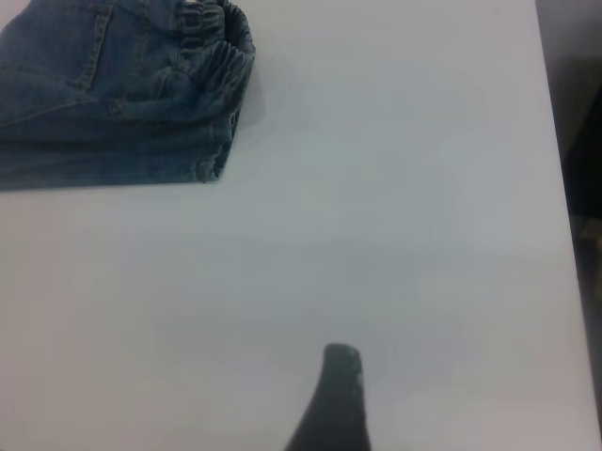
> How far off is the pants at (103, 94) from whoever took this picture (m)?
about 0.543 meters
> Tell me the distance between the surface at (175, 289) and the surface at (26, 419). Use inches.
about 5.3 inches
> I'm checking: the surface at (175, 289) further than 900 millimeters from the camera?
no
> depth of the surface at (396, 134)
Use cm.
about 53.3 centimeters
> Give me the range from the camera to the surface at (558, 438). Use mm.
about 394 millimeters
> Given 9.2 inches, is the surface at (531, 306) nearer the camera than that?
no
